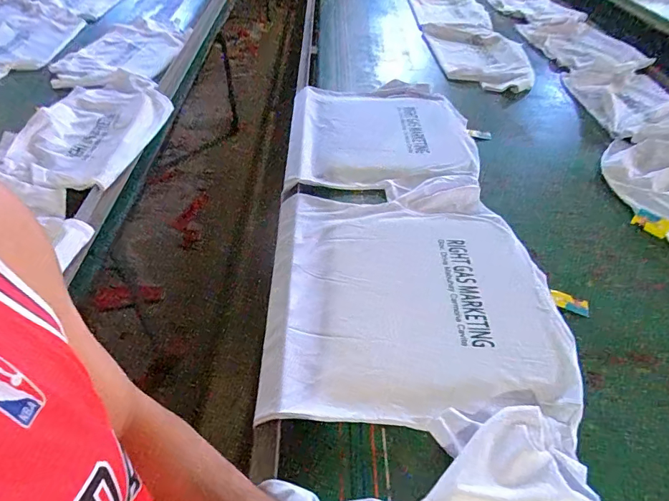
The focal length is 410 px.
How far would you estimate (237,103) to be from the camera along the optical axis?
2.394 meters

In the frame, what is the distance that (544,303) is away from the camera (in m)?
0.740

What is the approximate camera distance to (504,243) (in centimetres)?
84.3

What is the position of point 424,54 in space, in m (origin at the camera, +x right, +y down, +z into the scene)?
(0.334, -0.728, 1.538)

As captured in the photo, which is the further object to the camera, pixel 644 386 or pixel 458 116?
pixel 458 116

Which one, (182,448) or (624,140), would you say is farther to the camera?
(624,140)

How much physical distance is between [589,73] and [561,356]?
1292 millimetres

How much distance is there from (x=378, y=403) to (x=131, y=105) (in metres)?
1.130

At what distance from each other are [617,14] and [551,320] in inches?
60.84

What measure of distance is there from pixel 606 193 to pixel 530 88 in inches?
21.90

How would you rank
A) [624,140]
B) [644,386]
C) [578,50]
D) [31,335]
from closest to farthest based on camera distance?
[31,335] < [644,386] < [624,140] < [578,50]

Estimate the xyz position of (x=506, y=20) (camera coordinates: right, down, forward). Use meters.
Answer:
(0.790, -1.055, 1.897)

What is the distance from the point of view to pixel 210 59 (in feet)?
7.555

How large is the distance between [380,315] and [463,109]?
2.796 ft

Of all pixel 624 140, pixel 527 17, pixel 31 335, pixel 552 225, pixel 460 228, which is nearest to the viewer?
pixel 31 335

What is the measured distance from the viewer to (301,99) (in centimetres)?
130.4

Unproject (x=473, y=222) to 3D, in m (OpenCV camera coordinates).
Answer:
(0.305, -0.062, 0.907)

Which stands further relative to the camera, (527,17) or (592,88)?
(527,17)

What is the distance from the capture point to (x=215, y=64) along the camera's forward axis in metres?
2.332

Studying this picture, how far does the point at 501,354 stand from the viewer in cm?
67.2

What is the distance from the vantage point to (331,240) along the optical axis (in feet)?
2.806

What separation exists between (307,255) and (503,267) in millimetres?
378

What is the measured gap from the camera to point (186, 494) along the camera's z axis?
409 mm
